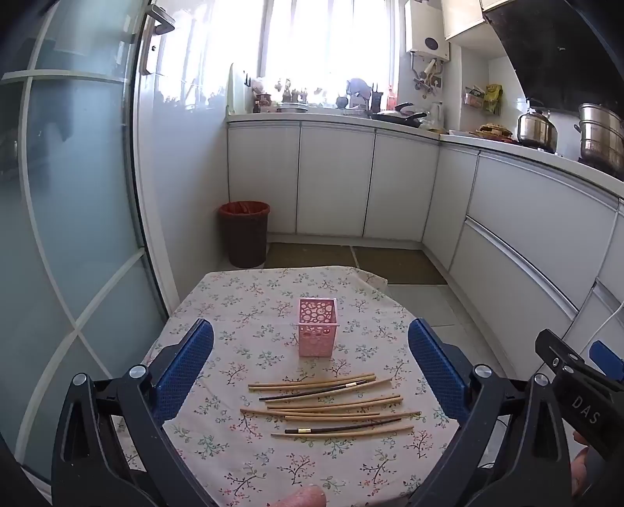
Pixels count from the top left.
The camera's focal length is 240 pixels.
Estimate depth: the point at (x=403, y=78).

Approximately 140.0 centimetres.

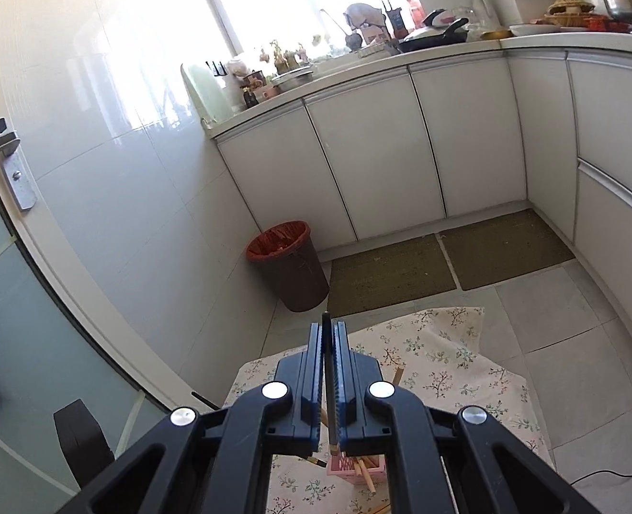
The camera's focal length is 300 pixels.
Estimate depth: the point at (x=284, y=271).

Approximately 107.3 centimetres.

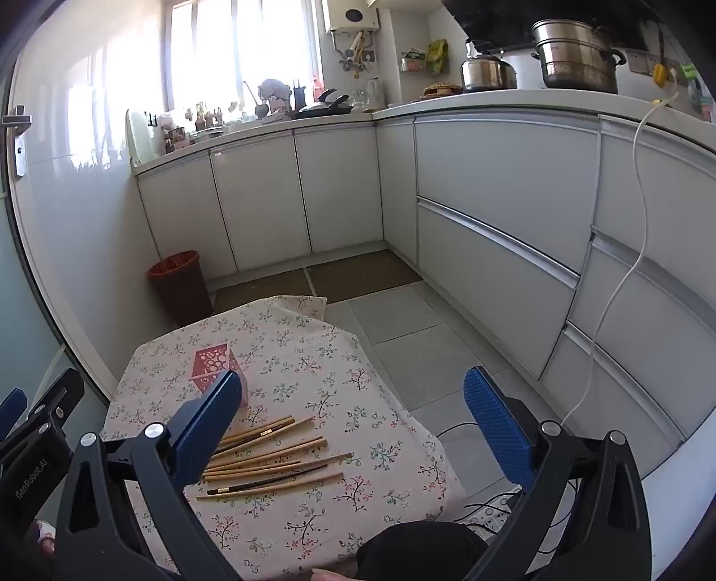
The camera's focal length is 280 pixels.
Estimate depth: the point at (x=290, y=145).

Approximately 112.2 centimetres.

